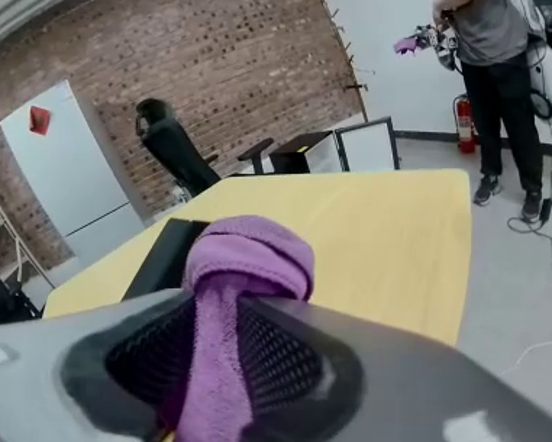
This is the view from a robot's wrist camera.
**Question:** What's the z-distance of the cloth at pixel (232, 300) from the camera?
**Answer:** 0.105 meters.

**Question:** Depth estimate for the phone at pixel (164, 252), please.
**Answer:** 0.186 meters.

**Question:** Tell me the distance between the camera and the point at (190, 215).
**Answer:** 0.495 meters.

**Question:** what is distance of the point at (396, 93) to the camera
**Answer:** 1.929 meters.

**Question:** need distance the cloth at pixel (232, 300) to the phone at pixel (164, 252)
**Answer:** 0.116 meters.

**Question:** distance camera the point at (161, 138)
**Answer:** 0.859 meters.

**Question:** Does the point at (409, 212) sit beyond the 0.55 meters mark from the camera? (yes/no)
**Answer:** No.

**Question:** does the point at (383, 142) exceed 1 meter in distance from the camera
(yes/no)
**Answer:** Yes.

